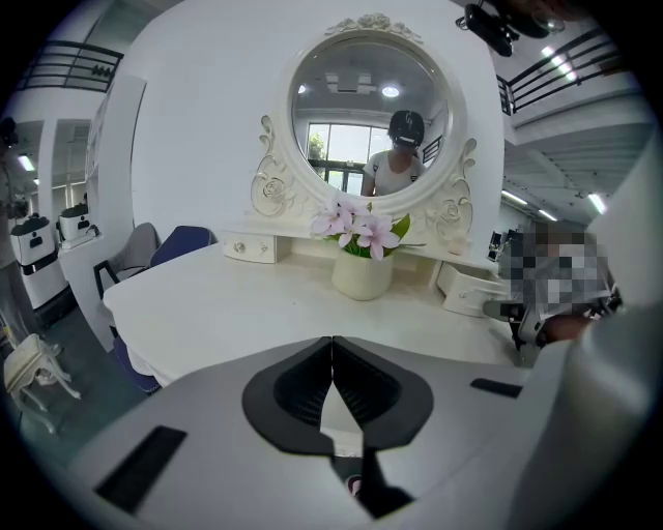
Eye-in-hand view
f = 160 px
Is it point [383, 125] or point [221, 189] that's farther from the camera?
point [221, 189]
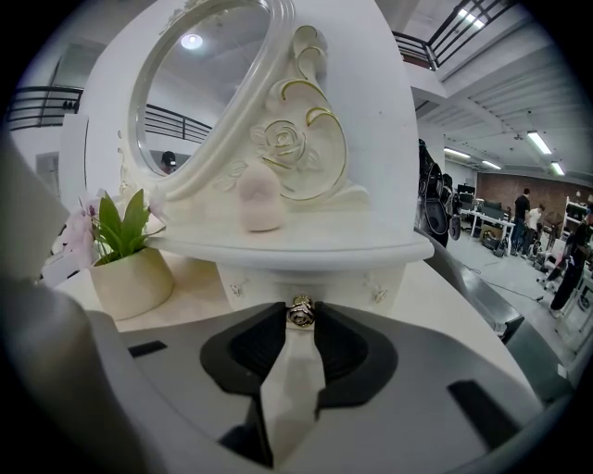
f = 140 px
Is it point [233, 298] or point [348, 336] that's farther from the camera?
point [233, 298]
